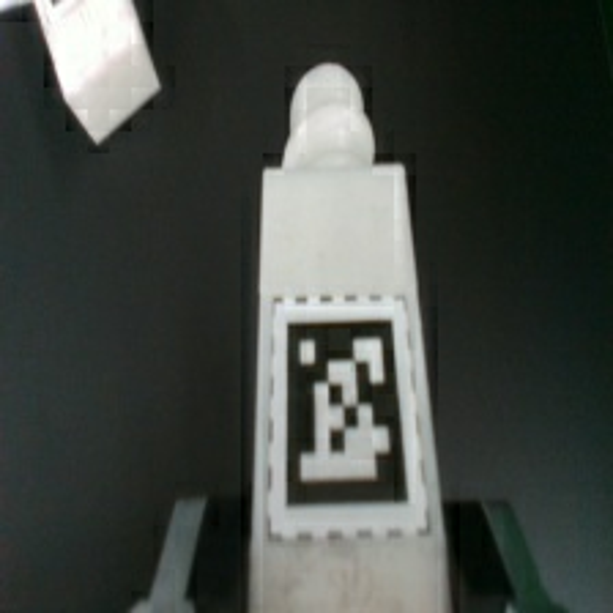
Q1. Where along the depth axis is the spot at (x=56, y=543), counting from the camera?
A1. ~6.8 inches

Q2. Where along the depth axis is the spot at (x=551, y=535), counting from the camera?
A2. ~7.6 inches

Q3. Where along the depth axis is the spot at (x=592, y=192), counting from the camera?
A3. ~8.2 inches

Q4. Where along the depth axis is the spot at (x=477, y=458), counting from the camera?
A4. ~7.6 inches

Q5. Where along the depth axis is the spot at (x=56, y=195), counting from the camera?
A5. ~7.2 inches

